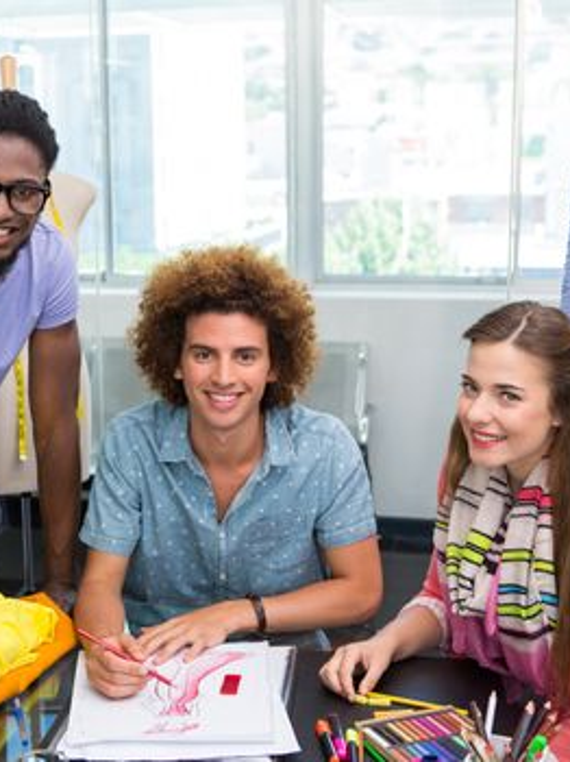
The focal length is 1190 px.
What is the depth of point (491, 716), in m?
1.359
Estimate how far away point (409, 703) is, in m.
1.479
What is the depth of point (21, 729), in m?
1.488
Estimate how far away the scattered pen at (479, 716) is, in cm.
129.2
